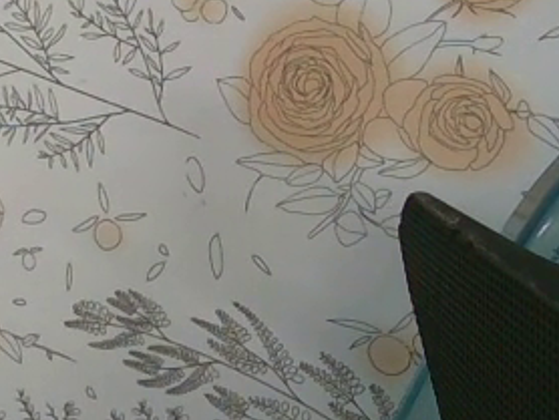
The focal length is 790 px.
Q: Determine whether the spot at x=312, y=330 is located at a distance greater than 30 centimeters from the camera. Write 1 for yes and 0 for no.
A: 0
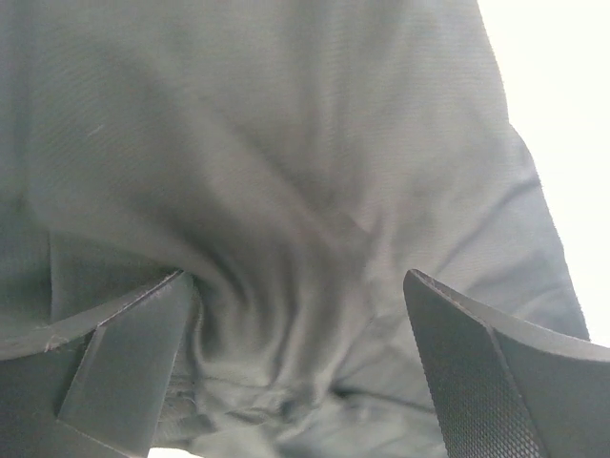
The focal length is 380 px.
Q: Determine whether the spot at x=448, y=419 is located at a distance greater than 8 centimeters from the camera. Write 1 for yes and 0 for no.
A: 1
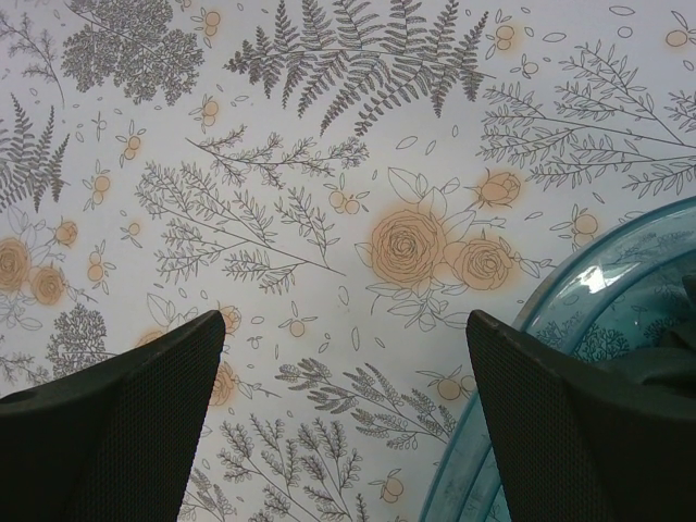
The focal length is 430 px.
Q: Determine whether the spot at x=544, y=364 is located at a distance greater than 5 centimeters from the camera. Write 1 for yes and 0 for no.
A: 1
